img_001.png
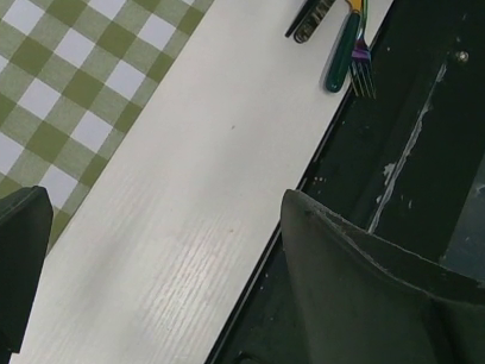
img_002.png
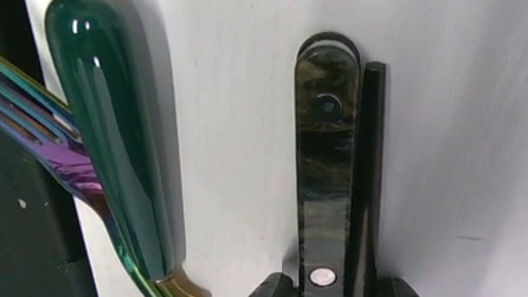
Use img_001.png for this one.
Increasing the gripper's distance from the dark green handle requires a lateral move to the left.
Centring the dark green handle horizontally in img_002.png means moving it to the right.
